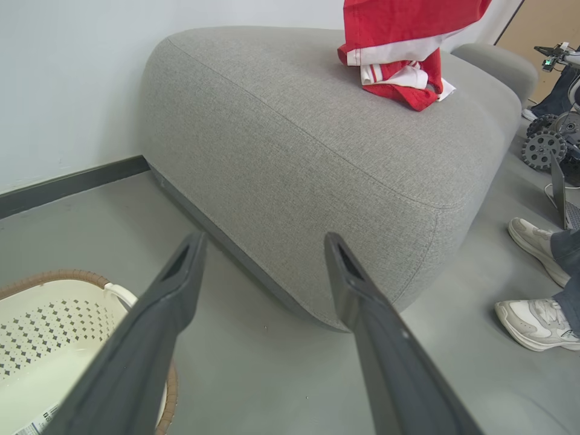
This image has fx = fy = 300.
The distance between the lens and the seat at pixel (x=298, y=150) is 14.4 in.
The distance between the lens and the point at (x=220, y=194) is 17.8 in.
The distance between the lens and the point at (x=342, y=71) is 18.2 in.
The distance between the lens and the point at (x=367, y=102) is 16.5 in.
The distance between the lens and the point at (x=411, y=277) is 14.1 in.
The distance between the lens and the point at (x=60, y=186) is 21.2 in.
